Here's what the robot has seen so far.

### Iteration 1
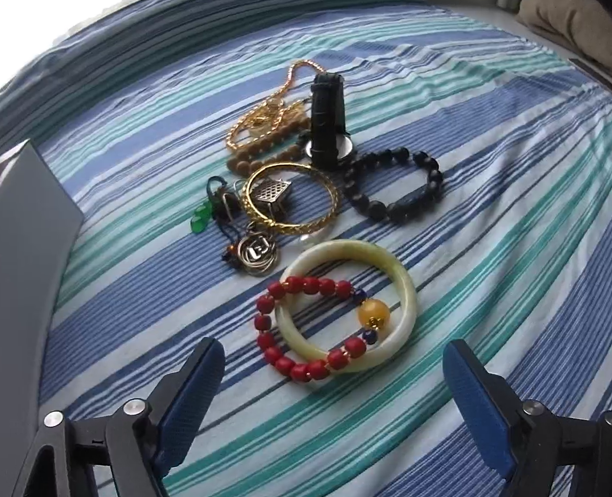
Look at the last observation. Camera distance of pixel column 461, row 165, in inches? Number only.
9

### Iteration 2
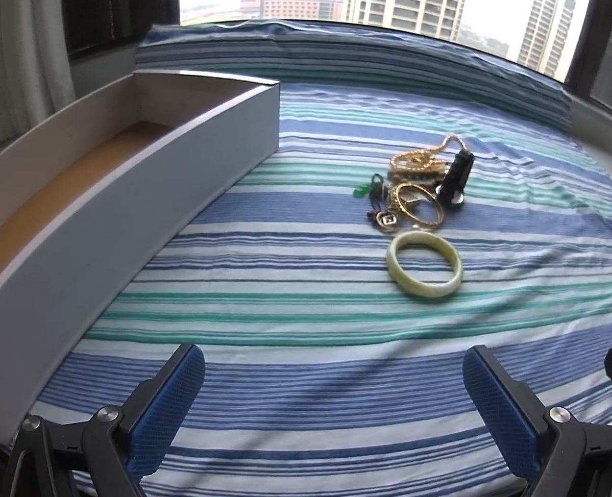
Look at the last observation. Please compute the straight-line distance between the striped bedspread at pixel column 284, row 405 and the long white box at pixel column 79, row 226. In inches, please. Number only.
8
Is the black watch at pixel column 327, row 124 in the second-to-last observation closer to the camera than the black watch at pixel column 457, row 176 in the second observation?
yes
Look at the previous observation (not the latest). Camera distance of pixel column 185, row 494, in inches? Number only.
5
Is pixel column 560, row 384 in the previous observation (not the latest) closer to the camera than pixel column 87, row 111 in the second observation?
yes
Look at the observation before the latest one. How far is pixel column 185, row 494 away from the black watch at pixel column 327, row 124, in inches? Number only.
9
